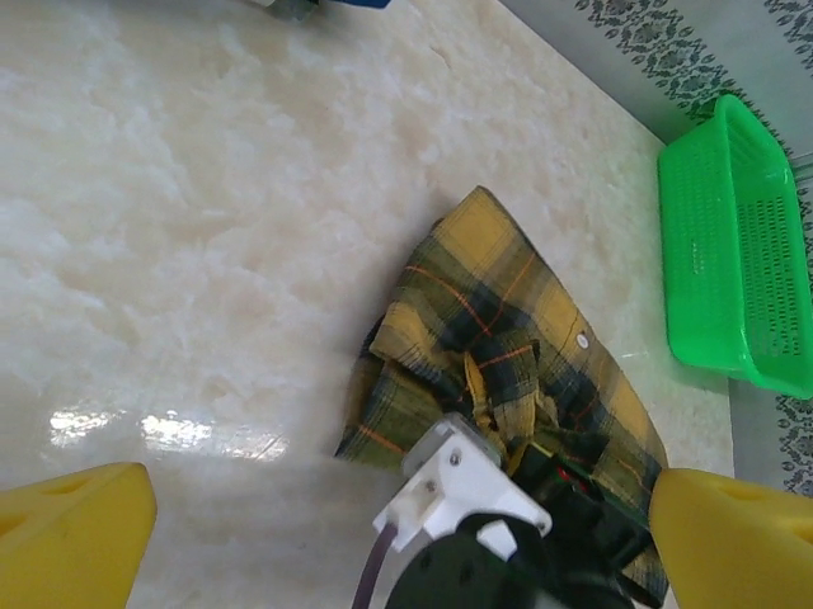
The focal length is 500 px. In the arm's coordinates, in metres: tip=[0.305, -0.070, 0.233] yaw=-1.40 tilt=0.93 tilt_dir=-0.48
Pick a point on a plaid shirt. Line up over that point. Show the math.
Plaid shirt: pixel (508, 319)
Where the gripper would land: (140, 448)
Gap right in the picture ≈ 0.231 m
Gap up in the picture ≈ 0.092 m
Picture right, in the arm's axes = (cos(yaw), sin(yaw)) = (cos(-1.40), sin(-1.40)) = (0.170, -0.985)
Picture up, in the arm's axes = (-sin(yaw), cos(yaw)) = (0.985, 0.170)
Move = gap right × picture right + gap up × picture up = 0.231 × (0.170, -0.985) + 0.092 × (0.985, 0.170) = (0.130, -0.212) m
New position = tip + move = (0.305, -0.070) + (0.130, -0.212) = (0.435, -0.282) m
Length of the move = √(0.130² + (-0.212)²) = 0.249 m
Lined up to begin with (within 0.02 m)? 0.249 ≥ 0.02, so no
